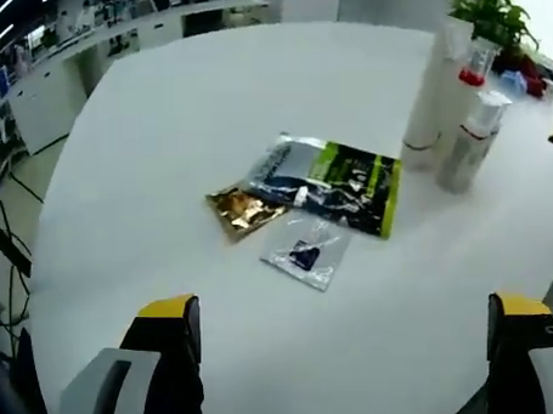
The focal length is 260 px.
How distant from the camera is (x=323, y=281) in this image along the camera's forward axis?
20.0cm

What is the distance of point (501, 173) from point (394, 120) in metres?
0.19

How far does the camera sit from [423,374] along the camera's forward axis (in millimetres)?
139

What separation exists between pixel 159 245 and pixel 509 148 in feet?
1.79

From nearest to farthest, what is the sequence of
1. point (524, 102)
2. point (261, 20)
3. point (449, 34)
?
point (449, 34), point (524, 102), point (261, 20)

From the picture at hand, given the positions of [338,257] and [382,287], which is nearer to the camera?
[382,287]

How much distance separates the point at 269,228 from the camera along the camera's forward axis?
237mm

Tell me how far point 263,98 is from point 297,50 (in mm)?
308

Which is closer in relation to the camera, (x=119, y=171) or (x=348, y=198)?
(x=348, y=198)

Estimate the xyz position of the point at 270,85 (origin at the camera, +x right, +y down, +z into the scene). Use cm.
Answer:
(-1.9, -22.1, 43.8)

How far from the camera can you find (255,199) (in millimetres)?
258

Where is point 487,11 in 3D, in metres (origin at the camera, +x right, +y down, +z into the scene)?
(0.741, -0.745, 0.497)

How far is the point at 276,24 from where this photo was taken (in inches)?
34.29

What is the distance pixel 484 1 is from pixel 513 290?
106.4 centimetres

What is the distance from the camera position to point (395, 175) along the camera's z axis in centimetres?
27.1

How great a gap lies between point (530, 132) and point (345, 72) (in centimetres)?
46.2

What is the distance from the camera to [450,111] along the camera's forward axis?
0.23 meters

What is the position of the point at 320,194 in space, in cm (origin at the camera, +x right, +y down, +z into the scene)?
(4.4, -1.2, 25.6)

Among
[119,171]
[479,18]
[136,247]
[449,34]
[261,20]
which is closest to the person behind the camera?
[449,34]

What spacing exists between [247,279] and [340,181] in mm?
141

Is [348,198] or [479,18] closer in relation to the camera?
[348,198]

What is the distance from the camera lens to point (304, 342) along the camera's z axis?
6.68 inches

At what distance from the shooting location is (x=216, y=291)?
7.88 inches
